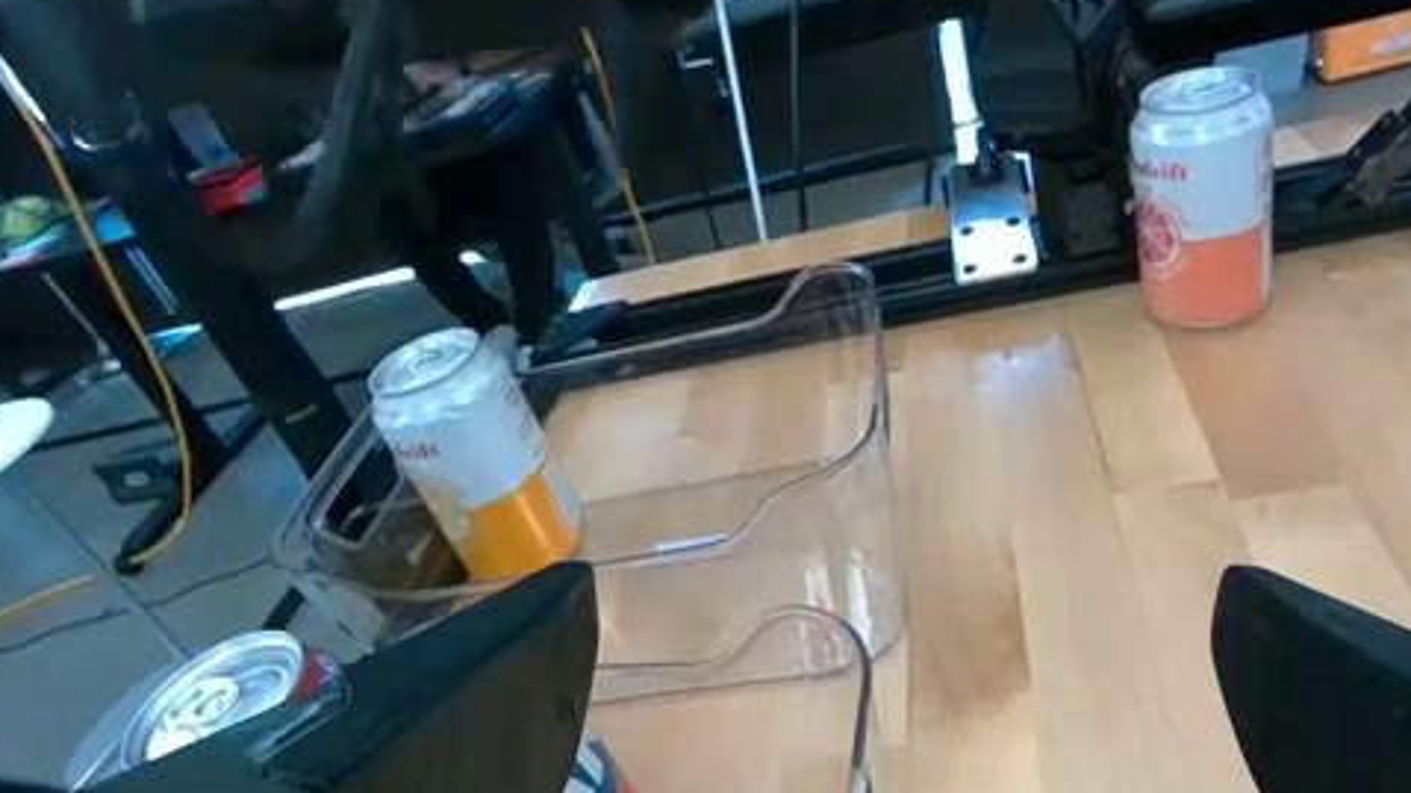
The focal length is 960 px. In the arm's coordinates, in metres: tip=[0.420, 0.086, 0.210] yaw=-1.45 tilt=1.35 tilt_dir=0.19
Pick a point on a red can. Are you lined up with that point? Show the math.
Red can: at (210, 694)
Spot straight below the gripper: below the picture
Error right in the picture: about -0.218 m
Error up in the picture: about 0.117 m
Picture right, in the arm's axes = (cos(yaw), sin(yaw)) = (cos(-1.45), sin(-1.45)) = (0.121, -0.993)
Picture up, in the arm's axes = (-sin(yaw), cos(yaw)) = (0.993, 0.121)
Move = error right * picture right + error up * picture up = -0.218 * (0.121, -0.993) + 0.117 * (0.993, 0.121) = (0.090, 0.231) m
Goal = tip + move = (0.420, 0.086) + (0.090, 0.231) = (0.510, 0.317) m
Length of the move = sqrt(0.090^2 + 0.231^2) = 0.248 m
Lined up (within 0.02 m)? 0.248 >= 0.02, so no
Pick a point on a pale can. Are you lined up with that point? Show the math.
Pale can: at (472, 452)
Spot straight below the gripper: below the picture
Error right in the picture: about -0.196 m
Error up in the picture: about 0.284 m
Picture right, in the arm's axes = (cos(yaw), sin(yaw)) = (cos(-1.45), sin(-1.45)) = (0.121, -0.993)
Picture up, in the arm's axes = (-sin(yaw), cos(yaw)) = (0.993, 0.121)
Move = error right * picture right + error up * picture up = -0.196 * (0.121, -0.993) + 0.284 * (0.993, 0.121) = (0.258, 0.229) m
Goal = tip + move = (0.420, 0.086) + (0.258, 0.229) = (0.678, 0.315) m
Length of the move = sqrt(0.258^2 + 0.229^2) = 0.345 m
Lined up (within 0.02 m)? 0.345 >= 0.02, so no
